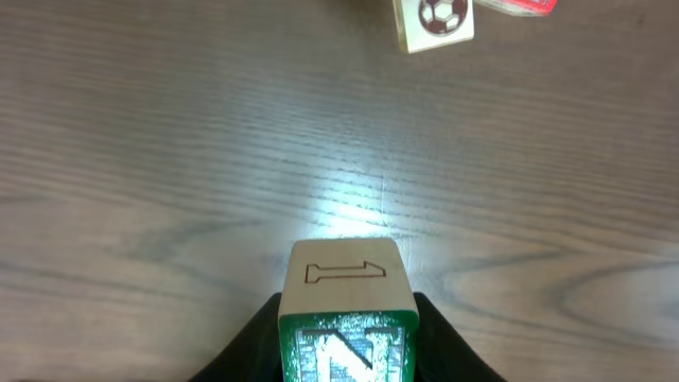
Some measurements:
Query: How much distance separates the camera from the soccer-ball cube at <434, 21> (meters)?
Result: Around 0.151m
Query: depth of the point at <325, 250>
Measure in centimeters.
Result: Around 9.1cm
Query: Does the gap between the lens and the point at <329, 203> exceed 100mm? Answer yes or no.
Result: Yes
